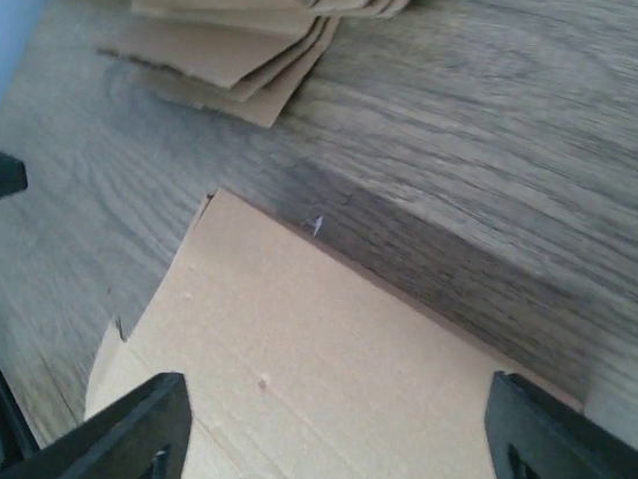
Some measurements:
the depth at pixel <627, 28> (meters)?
About 0.184 m.
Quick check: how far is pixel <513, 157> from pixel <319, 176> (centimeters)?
About 10.6 cm.
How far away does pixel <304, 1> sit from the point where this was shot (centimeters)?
About 24.8 cm.
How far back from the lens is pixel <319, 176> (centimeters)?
About 25.8 cm.
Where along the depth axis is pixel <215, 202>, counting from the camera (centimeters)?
About 22.2 cm.
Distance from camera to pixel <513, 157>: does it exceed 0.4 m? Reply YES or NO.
NO.
